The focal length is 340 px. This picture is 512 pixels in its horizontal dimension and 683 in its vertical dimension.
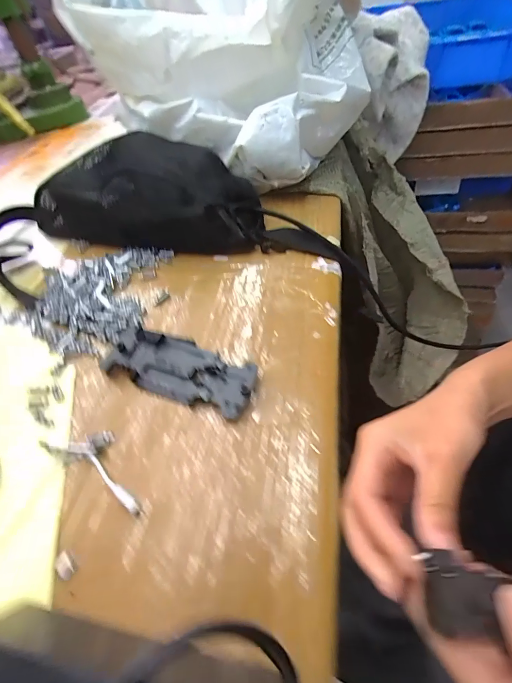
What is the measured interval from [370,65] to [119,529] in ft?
2.21

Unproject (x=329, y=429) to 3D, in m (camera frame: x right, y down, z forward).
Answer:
(0.051, 0.061, 0.238)

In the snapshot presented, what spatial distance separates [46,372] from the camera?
11.20 inches

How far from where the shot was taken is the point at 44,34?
0.64 m

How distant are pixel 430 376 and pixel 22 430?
19.66 inches

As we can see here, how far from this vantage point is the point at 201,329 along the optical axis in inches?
11.80

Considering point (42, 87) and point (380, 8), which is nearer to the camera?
point (42, 87)

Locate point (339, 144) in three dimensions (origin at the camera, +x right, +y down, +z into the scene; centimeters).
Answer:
(12.3, -29.0, 50.5)

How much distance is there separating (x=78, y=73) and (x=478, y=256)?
1.12 metres

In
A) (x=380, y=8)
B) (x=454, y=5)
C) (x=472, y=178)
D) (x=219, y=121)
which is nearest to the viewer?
(x=219, y=121)

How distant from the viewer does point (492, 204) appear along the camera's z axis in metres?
0.85

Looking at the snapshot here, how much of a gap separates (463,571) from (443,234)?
0.86m

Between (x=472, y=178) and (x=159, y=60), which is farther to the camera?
(x=472, y=178)

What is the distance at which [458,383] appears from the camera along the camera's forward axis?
237 mm

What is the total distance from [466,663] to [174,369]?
237mm

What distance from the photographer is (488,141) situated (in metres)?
0.71

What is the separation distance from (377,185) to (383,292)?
0.596 feet

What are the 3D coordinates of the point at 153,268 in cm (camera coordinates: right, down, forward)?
(-10.8, -7.7, 36.2)

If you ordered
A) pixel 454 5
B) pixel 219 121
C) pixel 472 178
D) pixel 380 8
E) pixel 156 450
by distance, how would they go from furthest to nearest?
1. pixel 380 8
2. pixel 454 5
3. pixel 472 178
4. pixel 219 121
5. pixel 156 450

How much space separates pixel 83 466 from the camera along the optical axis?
0.23 meters

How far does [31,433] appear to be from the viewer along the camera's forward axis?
24.9cm

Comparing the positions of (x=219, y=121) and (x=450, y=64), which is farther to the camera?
(x=450, y=64)

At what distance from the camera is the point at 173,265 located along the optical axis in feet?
1.21
